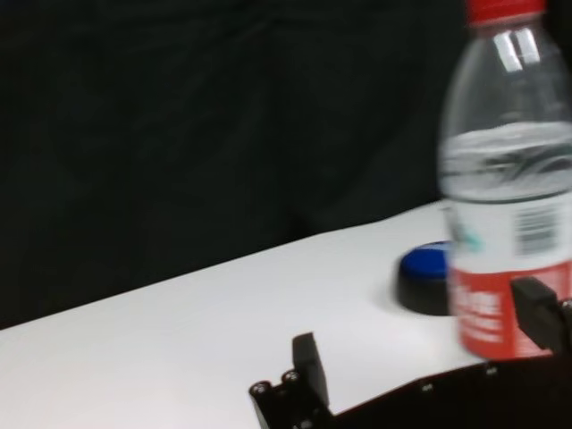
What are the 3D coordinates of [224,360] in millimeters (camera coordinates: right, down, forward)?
(-51, 104, 409)

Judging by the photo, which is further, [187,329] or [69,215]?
[69,215]

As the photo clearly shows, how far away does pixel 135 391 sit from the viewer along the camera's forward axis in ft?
1.28

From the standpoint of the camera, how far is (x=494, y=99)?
9.89 inches

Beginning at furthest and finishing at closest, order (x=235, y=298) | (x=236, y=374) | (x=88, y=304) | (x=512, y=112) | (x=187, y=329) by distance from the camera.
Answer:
1. (x=88, y=304)
2. (x=235, y=298)
3. (x=187, y=329)
4. (x=236, y=374)
5. (x=512, y=112)

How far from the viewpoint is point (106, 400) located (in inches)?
15.18

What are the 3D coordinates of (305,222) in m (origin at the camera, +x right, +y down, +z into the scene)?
(0.016, -0.002, 0.665)

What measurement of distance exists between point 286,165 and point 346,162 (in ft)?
0.23

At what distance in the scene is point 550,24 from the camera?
736 mm

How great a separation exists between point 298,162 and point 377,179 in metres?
0.10

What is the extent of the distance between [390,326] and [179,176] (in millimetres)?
279

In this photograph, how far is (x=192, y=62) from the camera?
538 millimetres

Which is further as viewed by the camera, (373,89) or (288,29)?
(373,89)

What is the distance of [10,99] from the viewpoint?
478mm

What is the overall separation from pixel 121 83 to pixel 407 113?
32.7 centimetres

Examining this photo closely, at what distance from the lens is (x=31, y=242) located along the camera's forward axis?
52.9 cm

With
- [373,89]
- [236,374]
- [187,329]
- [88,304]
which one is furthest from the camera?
[373,89]

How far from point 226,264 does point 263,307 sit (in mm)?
141

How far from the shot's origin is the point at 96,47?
1.610ft

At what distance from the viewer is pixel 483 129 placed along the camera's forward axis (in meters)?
0.25

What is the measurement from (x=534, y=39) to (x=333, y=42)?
0.37 metres

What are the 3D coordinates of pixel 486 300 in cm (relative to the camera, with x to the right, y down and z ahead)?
(10.0, 3.9, 27.8)

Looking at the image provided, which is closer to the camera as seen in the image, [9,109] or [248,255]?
[9,109]
